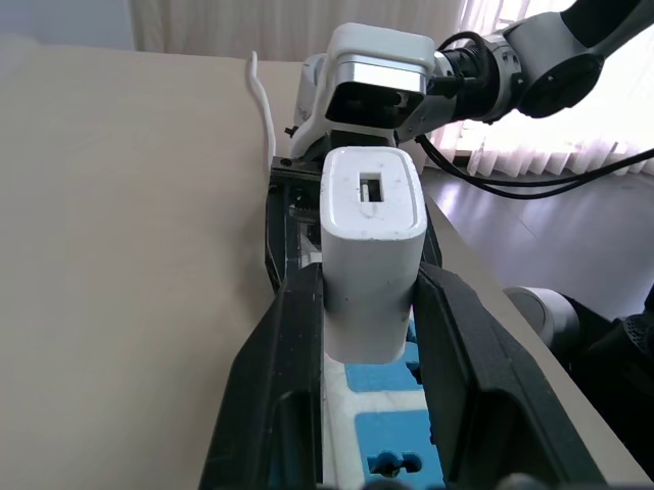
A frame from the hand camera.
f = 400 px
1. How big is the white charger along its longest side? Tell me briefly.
Physically, the white charger is about 58 mm in length.
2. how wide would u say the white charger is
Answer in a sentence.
The physical width of the white charger comes out to 22 mm.
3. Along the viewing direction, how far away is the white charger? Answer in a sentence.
The distance from the camera to the white charger comes out to 86 mm.
